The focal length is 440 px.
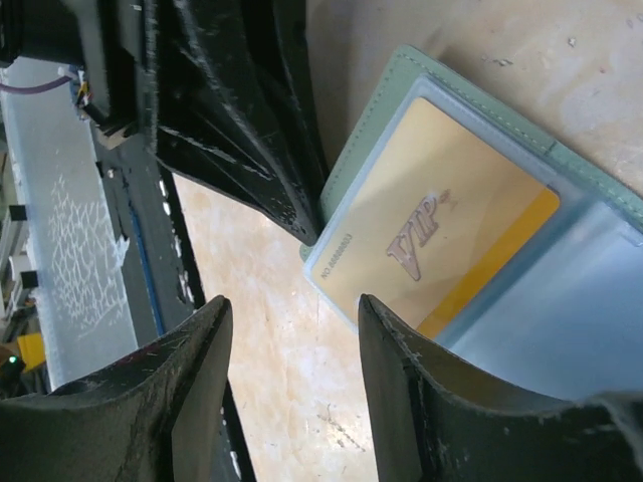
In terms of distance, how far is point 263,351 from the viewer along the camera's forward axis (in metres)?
0.251

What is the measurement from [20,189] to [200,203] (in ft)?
2.060

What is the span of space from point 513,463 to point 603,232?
0.097 m

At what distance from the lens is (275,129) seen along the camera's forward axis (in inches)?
6.18

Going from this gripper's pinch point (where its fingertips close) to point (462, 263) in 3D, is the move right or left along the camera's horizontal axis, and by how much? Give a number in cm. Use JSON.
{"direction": "right", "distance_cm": 5.5}

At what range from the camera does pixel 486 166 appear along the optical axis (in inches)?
5.20

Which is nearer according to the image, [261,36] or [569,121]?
[569,121]

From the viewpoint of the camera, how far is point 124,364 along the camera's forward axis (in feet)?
0.282

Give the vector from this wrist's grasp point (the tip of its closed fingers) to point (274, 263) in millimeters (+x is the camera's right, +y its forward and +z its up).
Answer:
(-16, 87, 9)

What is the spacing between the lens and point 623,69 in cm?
11.6

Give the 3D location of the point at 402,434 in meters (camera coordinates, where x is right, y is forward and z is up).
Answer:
(0.016, 0.085, -0.038)

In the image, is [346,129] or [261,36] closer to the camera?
[261,36]

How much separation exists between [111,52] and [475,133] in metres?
0.124

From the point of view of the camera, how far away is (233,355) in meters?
0.278

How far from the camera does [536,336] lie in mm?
139

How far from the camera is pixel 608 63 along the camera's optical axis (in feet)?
0.387

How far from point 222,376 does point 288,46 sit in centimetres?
11.3

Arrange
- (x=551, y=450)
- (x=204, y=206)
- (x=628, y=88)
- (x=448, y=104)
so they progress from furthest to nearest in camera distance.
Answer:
(x=204, y=206) → (x=448, y=104) → (x=628, y=88) → (x=551, y=450)

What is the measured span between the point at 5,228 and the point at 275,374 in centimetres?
73.9

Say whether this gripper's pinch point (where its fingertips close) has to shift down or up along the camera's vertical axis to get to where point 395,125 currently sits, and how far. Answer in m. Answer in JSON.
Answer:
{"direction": "up", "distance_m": 0.061}

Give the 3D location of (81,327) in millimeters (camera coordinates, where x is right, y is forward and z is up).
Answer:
(-296, 523, -107)

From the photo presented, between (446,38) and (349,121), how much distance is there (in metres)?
0.051

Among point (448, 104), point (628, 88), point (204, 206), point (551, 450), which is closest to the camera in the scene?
point (551, 450)

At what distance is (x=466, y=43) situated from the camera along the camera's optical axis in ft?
0.479

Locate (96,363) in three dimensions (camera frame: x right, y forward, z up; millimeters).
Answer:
(-259, 488, -141)

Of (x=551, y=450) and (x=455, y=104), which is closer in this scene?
(x=551, y=450)

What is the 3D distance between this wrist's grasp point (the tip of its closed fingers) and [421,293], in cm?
4.4
